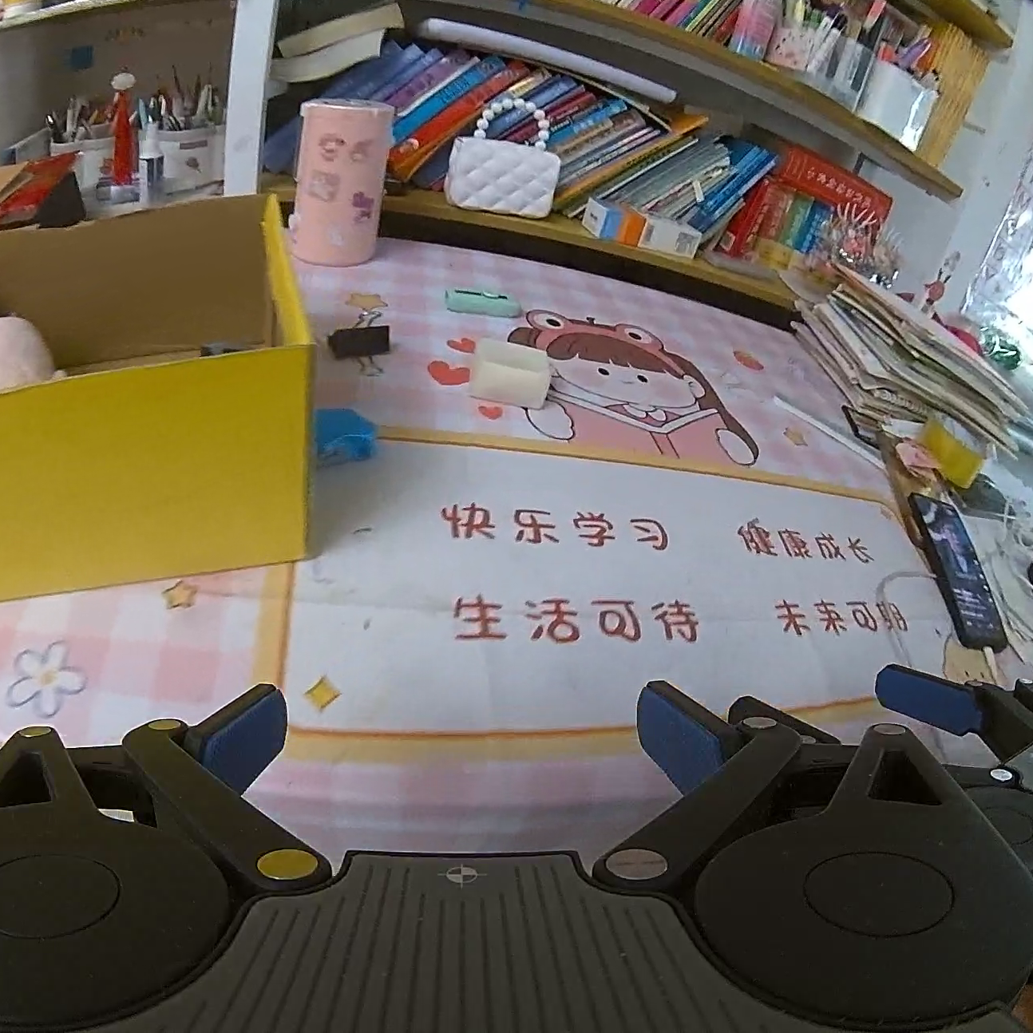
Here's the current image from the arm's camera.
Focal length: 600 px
Looking at the pink cylinder and the white small box at [512, 383], which would measure shorter in length if you took a ruler to it?

The white small box

In comparison to the pink cylinder, how is the yellow cardboard box at [65, 475] placed relative to the camera: closer or farther?

Closer

Across the image, toward the mint green case at [481, 301], which way does the yellow cardboard box at [65, 475] need to go? Left or right?

Right

Please say which way the pink cylinder must be moved horizontally for it to be centred in this photo.

Right

relative to the yellow cardboard box at [65, 475], is the mint green case at [481, 301] down or up in the photo

Up

In the wrist camera image, does the yellow cardboard box at [65, 475] need to be moved right or left to be at the white small box at [512, 383]?

Right

